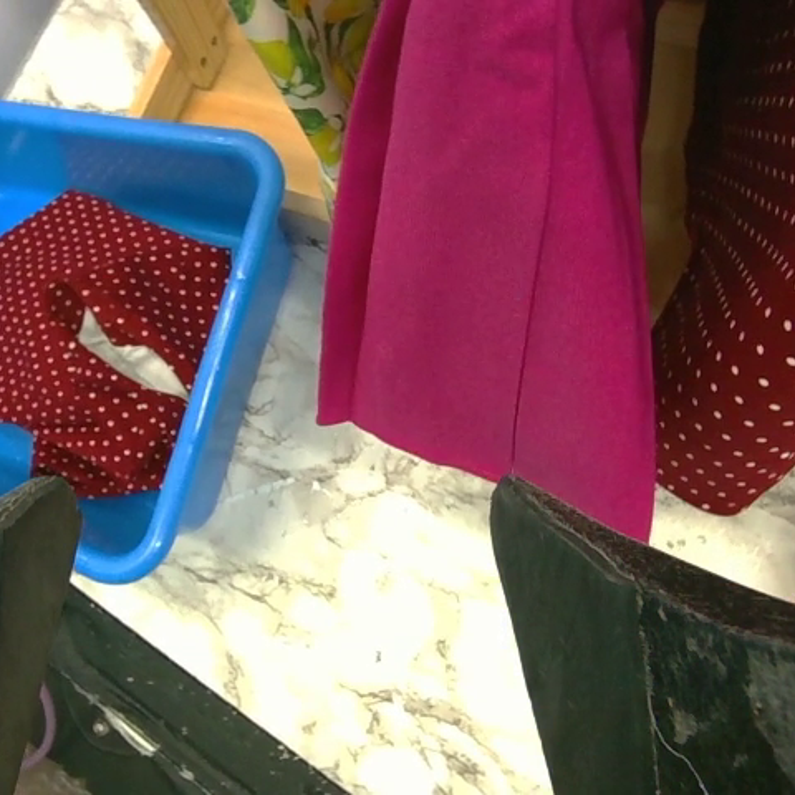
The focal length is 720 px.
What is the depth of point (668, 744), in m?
0.076
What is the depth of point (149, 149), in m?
0.516
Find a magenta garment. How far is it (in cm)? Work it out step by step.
Location: (484, 318)
Edge pixels: (328, 269), (643, 269)
Span in the image = 643 - 328 = 315 px
Real span ≈ 10.5 cm
Distance from the camera = focal length * real span / span in the image = 720 * 10.5 / 315 = 24.0 cm
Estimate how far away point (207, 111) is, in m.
0.638
